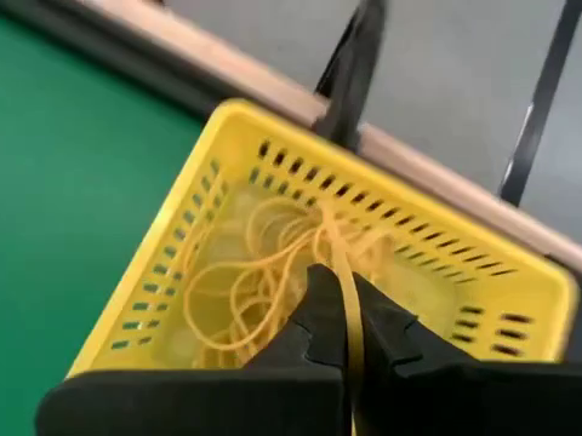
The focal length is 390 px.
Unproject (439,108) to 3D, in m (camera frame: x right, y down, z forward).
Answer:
(0.447, -0.330, 1.170)

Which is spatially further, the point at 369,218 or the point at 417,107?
the point at 417,107

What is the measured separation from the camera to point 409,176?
0.205m

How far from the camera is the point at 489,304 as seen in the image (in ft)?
0.574

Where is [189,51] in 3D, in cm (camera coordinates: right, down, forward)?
(-4.7, -7.8, 18.4)

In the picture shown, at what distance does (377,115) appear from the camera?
44.69 inches

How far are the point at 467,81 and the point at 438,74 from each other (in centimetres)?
9.9

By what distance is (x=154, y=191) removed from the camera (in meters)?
0.183

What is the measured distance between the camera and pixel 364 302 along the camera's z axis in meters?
0.084

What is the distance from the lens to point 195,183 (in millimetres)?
132

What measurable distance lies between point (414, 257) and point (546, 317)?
5.8 centimetres

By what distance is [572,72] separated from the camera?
127.8cm

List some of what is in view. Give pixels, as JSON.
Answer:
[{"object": "strand", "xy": [353, 327]}, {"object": "yellow rubber band", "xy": [334, 247]}]

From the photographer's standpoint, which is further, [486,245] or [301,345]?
[486,245]

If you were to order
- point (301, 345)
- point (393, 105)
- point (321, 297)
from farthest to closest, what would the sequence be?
point (393, 105)
point (321, 297)
point (301, 345)

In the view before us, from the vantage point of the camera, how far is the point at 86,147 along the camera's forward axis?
181mm

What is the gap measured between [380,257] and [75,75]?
167 mm

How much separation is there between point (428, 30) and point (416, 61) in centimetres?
12.1
